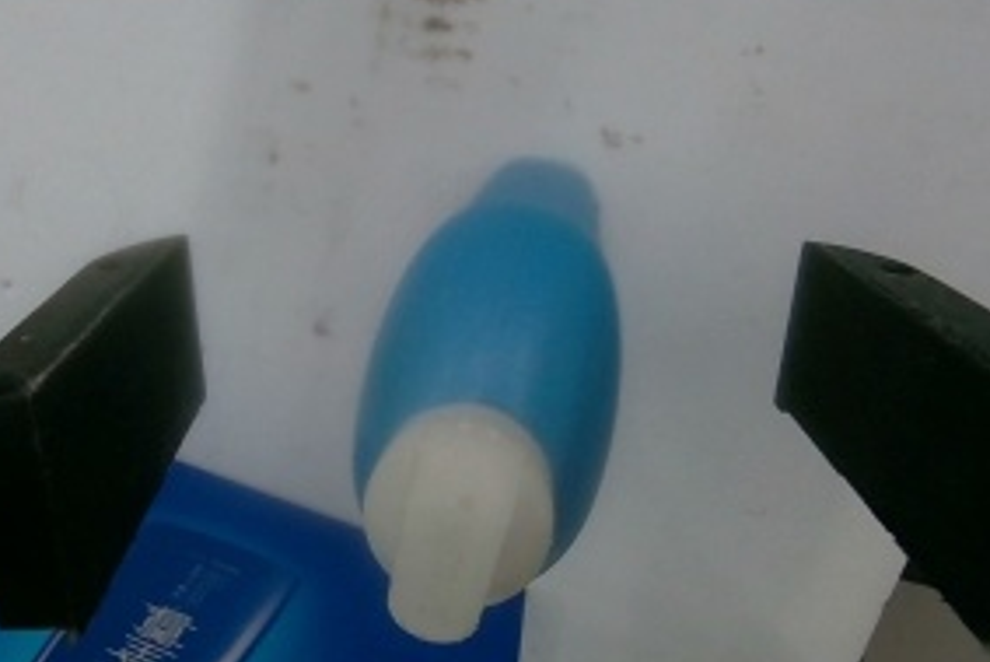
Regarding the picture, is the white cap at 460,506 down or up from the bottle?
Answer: Down.
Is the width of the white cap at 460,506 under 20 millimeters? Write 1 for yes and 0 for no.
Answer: 0
